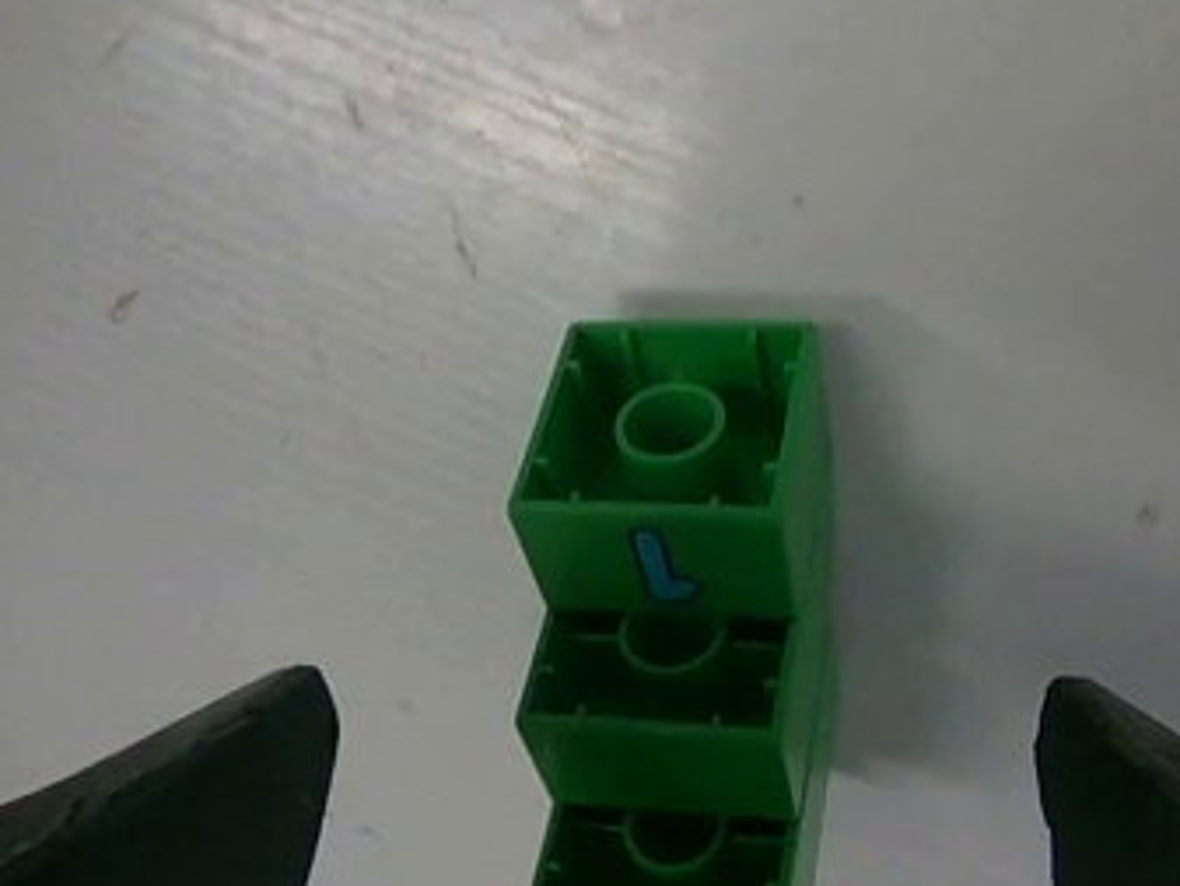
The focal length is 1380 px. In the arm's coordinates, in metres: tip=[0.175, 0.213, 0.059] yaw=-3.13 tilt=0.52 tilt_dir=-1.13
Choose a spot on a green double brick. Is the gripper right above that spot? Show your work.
Green double brick: at (674, 492)
Going straight down, the gripper lands at: (714, 643)
Error right in the picture ~ -0.006 m
Error up in the picture ~ 0.018 m
Picture right, in the arm's axes = (cos(yaw), sin(yaw)) = (cos(-3.13), sin(-3.13)) = (-1.000, -0.012)
Picture up, in the arm's axes = (-sin(yaw), cos(yaw)) = (0.012, -1.000)
Move = error right * picture right + error up * picture up = -0.006 * (-1.000, -0.012) + 0.018 * (0.012, -1.000) = (0.006, -0.018) m
Target = tip + move = (0.175, 0.213) + (0.006, -0.018) = (0.181, 0.195) m
Distance to move = sqrt(0.006**2 + (-0.018)**2) = 0.019 m
Lined up (within 0.02 m)? 0.019 < 0.02, so yes
